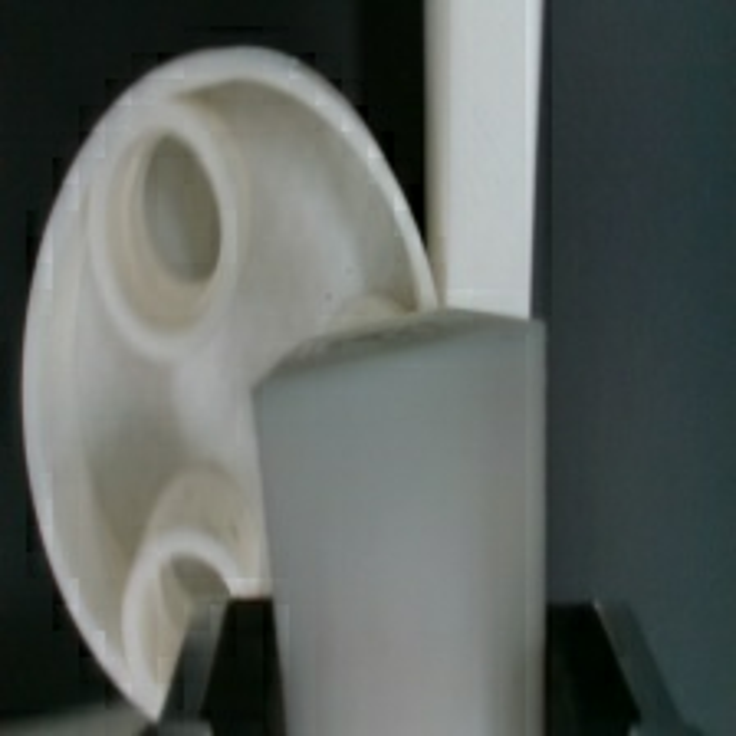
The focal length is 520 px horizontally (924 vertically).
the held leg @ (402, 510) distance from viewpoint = 7.6 cm.
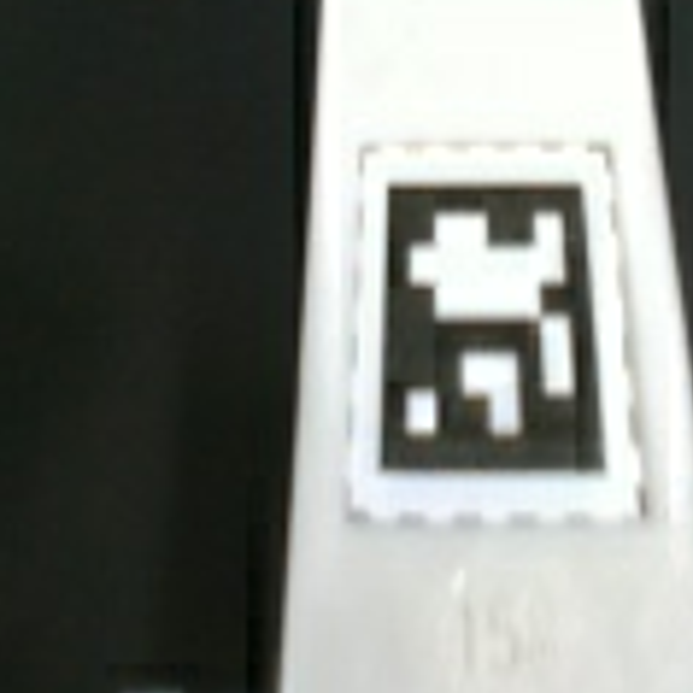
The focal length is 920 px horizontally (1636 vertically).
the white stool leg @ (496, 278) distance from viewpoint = 7.4 cm.
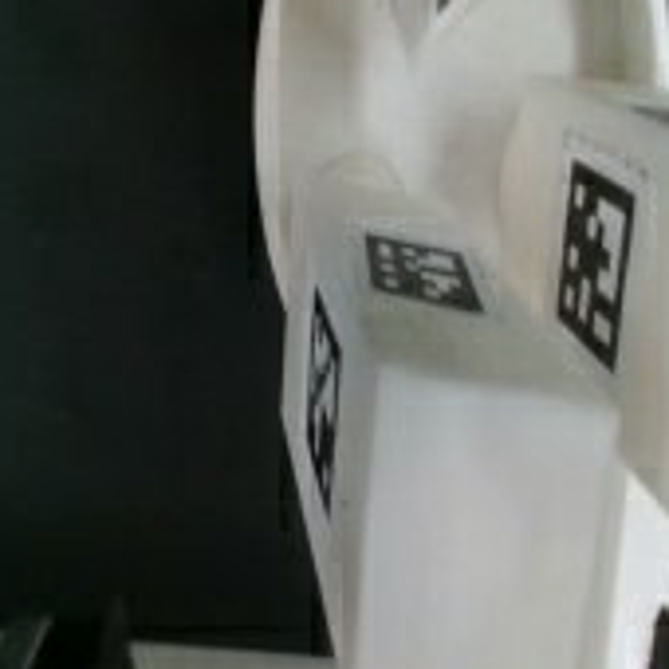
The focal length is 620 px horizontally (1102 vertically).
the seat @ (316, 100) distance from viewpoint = 17.0 cm.
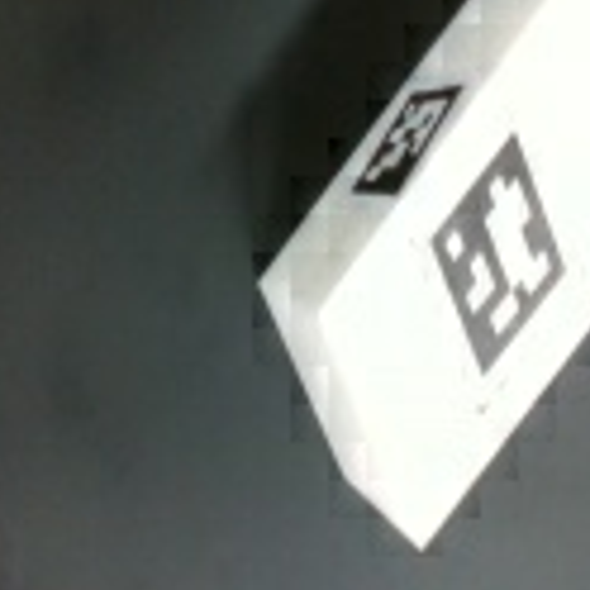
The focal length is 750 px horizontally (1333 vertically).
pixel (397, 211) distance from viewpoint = 14.2 cm.
